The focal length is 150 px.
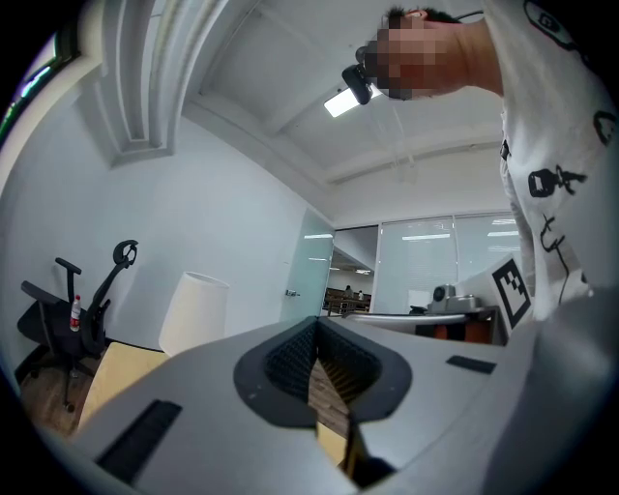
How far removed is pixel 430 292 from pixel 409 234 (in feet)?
2.793

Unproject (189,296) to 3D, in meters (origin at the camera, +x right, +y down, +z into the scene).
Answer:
(-0.243, 0.097, 0.230)

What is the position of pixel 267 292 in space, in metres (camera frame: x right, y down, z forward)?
(-0.564, 0.570, 1.749)

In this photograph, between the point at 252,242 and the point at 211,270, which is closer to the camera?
the point at 211,270

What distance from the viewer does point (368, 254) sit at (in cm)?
385.1

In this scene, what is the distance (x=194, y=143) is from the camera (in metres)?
1.132

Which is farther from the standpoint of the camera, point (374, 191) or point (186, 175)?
point (374, 191)

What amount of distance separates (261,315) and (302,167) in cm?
242.5

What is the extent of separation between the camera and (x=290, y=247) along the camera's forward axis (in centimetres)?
204.6

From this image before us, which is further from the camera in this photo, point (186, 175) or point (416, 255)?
point (416, 255)

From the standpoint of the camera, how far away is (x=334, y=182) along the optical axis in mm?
2934

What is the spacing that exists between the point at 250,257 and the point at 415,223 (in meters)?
2.278

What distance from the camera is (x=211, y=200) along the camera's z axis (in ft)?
4.311

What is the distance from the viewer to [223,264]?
139.7 cm

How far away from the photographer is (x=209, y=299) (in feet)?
0.824

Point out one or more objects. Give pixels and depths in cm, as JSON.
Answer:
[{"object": "lamp shade", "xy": [193, 315], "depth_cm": 22.3}]

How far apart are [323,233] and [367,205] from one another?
941 mm

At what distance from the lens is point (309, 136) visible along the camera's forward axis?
2.111 m
